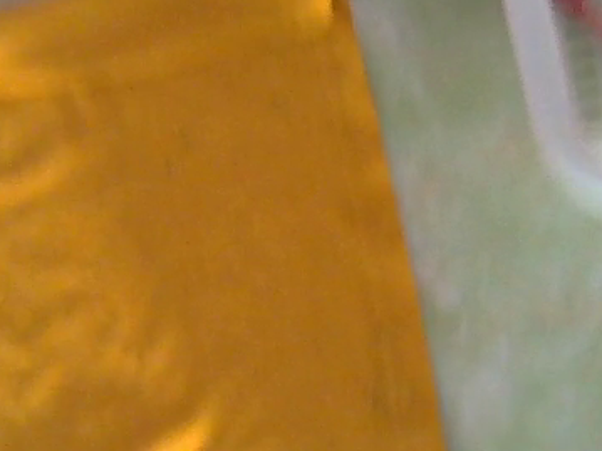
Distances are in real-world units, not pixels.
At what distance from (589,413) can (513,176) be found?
11.4 centimetres

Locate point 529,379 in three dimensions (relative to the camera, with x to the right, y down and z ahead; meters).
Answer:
(0.105, 0.071, 0.299)

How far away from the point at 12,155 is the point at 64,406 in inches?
5.22

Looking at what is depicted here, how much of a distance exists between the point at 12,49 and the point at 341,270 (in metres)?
0.21

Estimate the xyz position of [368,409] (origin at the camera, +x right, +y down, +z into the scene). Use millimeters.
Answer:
(31, 87, 304)

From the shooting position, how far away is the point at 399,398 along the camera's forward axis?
11.95 inches

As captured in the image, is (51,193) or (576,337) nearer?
(576,337)

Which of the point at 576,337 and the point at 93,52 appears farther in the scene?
the point at 93,52

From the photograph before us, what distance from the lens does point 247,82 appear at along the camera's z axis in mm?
326

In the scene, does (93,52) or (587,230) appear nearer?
(587,230)

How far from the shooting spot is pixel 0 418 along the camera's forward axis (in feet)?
1.07

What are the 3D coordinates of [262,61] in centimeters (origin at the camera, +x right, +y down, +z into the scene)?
(-1.9, -8.1, 32.6)

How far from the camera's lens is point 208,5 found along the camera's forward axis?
1.091 ft

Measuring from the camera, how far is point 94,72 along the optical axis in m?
0.34

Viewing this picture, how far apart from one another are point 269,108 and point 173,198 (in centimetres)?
6.5

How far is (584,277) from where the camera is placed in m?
0.30

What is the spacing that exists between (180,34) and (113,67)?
39 mm

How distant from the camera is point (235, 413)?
31.2cm

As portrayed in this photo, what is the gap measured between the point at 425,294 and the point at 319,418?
7.7 cm

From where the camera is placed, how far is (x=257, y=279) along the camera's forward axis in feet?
1.04

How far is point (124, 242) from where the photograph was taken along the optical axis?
0.33 m
